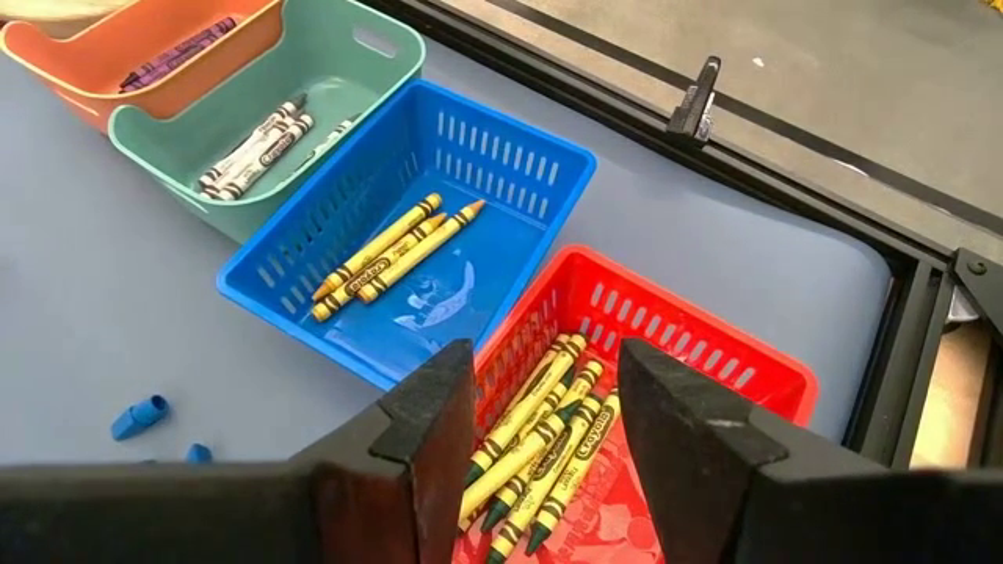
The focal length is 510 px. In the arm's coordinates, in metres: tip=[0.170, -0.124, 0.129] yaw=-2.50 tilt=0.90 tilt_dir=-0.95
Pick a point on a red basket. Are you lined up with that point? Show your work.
Red basket: at (586, 298)
Going straight down, the gripper lands at: (515, 472)
Error right in the image: about 0.033 m
Error up in the image: about 0.074 m
Image right, in the arm's axes = (cos(yaw), sin(yaw)) = (cos(-2.50), sin(-2.50)) = (-0.801, -0.598)
Image up, in the arm's axes = (-sin(yaw), cos(yaw)) = (0.598, -0.801)
Move = error right * image right + error up * image up = 0.033 * (-0.801, -0.598) + 0.074 * (0.598, -0.801) = (0.018, -0.079) m
Target = tip + move = (0.170, -0.124) + (0.018, -0.079) = (0.188, -0.203) m
Distance to move = sqrt(0.018^2 + (-0.079)^2) = 0.081 m
Lined up (within 0.02 m)? 0.081 >= 0.02, so no
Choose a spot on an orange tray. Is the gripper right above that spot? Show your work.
Orange tray: at (85, 63)
Going straight down, the gripper lands at: (515, 472)
Error right in the image: about -0.263 m
Error up in the image: about 0.233 m
Image right, in the arm's axes = (cos(yaw), sin(yaw)) = (cos(-2.50), sin(-2.50)) = (-0.801, -0.598)
Image up, in the arm's axes = (-sin(yaw), cos(yaw)) = (0.598, -0.801)
Move = error right * image right + error up * image up = -0.263 * (-0.801, -0.598) + 0.233 * (0.598, -0.801) = (0.350, -0.029) m
Target = tip + move = (0.170, -0.124) + (0.350, -0.029) = (0.520, -0.153) m
Distance to move = sqrt(0.350^2 + (-0.029)^2) = 0.351 m
Lined up (within 0.02 m)? 0.351 >= 0.02, so no
